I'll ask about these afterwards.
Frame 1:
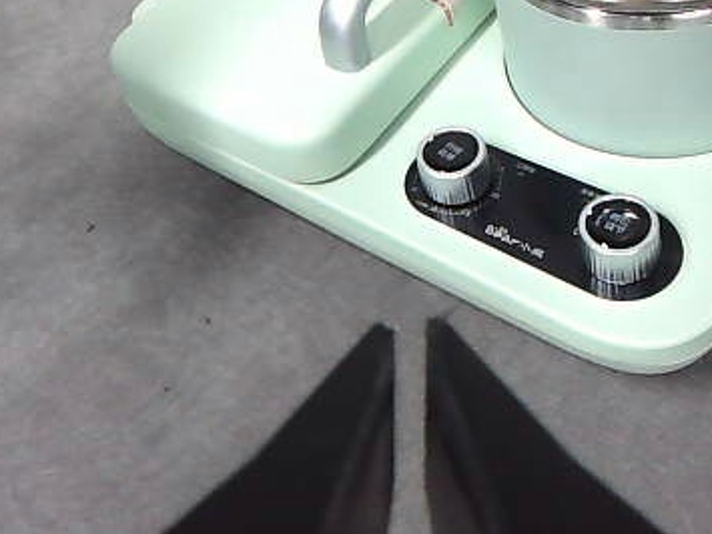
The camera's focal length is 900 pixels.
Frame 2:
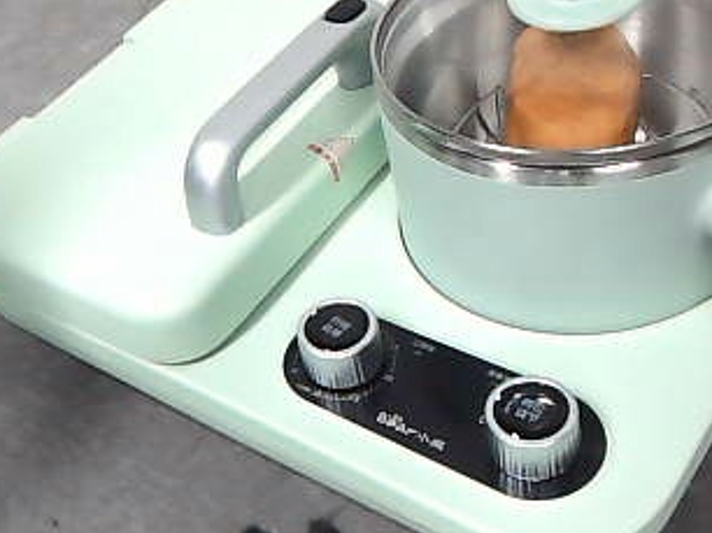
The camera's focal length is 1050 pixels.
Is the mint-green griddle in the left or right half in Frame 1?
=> left
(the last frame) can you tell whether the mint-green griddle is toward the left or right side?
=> left
